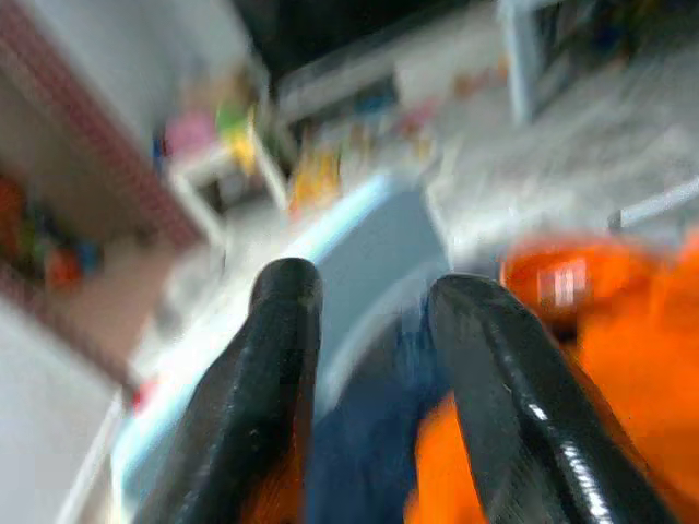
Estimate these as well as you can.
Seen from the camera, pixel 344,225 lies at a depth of 40 cm.
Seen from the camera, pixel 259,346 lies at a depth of 6 cm.
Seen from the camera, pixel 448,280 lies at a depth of 10 cm.
